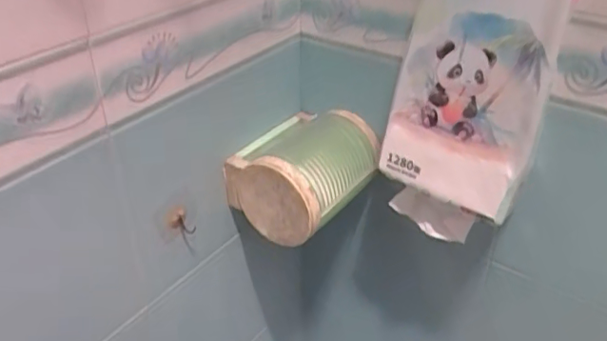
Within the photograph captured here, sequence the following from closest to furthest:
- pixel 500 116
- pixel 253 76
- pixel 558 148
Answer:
pixel 500 116 < pixel 558 148 < pixel 253 76

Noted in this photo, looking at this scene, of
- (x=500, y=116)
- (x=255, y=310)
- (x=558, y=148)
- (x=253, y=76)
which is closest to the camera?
(x=500, y=116)

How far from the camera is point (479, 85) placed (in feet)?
1.969

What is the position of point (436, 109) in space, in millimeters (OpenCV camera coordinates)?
(149, -69, 627)

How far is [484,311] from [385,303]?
0.545 feet

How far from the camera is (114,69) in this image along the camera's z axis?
1.768ft

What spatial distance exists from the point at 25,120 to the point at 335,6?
0.405 meters

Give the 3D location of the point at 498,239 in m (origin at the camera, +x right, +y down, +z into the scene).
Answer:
(0.291, 0.103, 0.833)

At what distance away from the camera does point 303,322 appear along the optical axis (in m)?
1.054

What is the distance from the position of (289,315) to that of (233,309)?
0.407ft

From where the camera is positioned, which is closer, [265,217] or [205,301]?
[265,217]

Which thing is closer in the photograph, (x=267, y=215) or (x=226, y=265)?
(x=267, y=215)

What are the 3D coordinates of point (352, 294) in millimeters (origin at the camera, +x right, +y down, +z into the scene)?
(87, 221, 993)

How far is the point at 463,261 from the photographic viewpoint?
2.862 feet

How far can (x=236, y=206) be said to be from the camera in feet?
2.562

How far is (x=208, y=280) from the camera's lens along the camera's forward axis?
879 mm

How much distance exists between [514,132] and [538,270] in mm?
358

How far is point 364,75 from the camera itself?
3.495ft

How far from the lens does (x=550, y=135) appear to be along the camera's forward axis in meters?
0.685

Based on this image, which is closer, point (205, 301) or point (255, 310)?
point (205, 301)

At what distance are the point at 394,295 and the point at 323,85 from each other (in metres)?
0.391

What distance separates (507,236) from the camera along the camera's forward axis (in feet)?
2.716

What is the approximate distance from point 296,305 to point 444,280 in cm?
27.6
